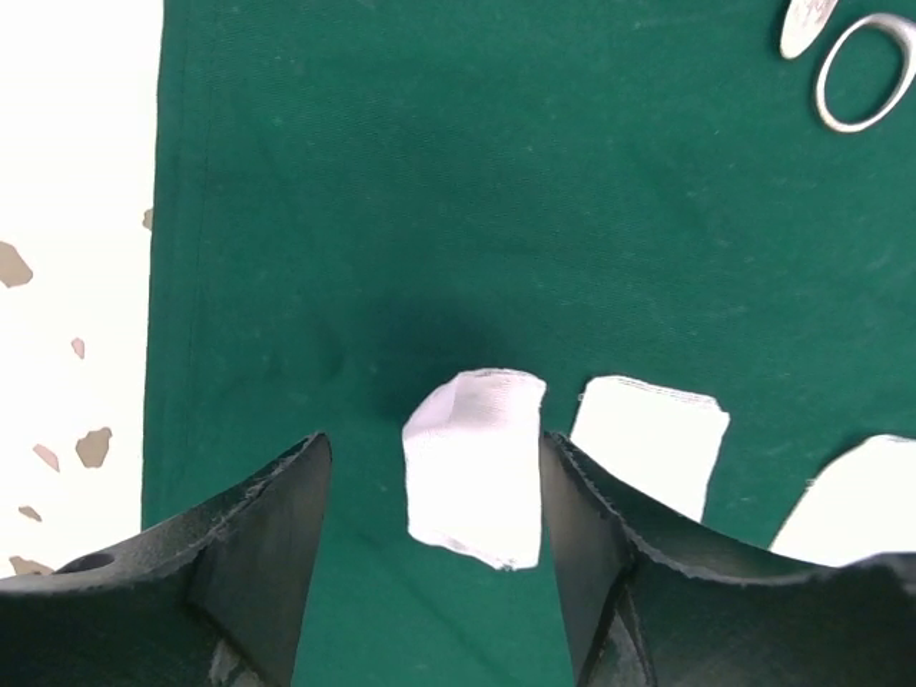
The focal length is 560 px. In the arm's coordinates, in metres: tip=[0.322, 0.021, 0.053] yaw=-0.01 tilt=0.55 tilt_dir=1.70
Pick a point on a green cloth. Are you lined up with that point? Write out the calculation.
Green cloth: pixel (411, 193)
Spot straight below the gripper: (450, 391)
Gap right in the image ≈ -0.012 m
Gap up in the image ≈ 0.062 m
Image right, in the arm's axes = (cos(yaw), sin(yaw)) = (cos(-0.01), sin(-0.01)) = (1.000, -0.010)
Image up, in the arm's axes = (-sin(yaw), cos(yaw)) = (0.010, 1.000)
Move = gap right · image right + gap up · image up = -0.012 · (1.000, -0.010) + 0.062 · (0.010, 1.000) = (-0.011, 0.062) m
New position = tip + move = (0.322, 0.021) + (-0.011, 0.062) = (0.311, 0.083) m
Distance to move = √((-0.011)² + 0.062²) = 0.063 m
Lined up (within 0.02 m)? 0.063 ≥ 0.02, so no
